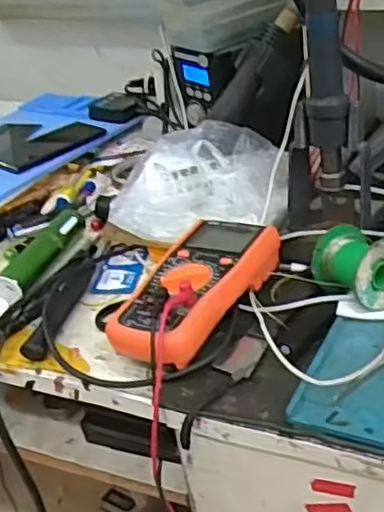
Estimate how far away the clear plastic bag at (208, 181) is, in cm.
74.9
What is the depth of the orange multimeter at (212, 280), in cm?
62.2
